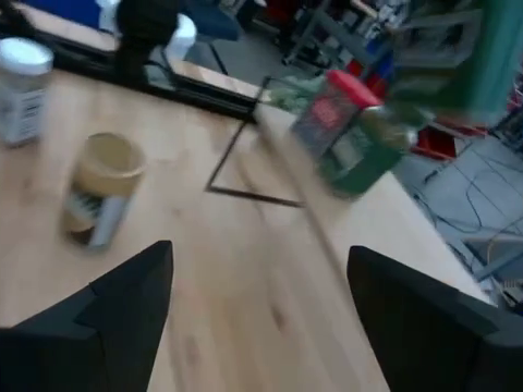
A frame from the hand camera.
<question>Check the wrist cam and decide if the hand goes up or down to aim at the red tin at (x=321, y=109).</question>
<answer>up</answer>
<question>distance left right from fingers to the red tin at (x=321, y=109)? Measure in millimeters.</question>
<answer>89 right</answer>
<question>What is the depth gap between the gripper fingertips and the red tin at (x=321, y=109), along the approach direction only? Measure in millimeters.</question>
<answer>294</answer>
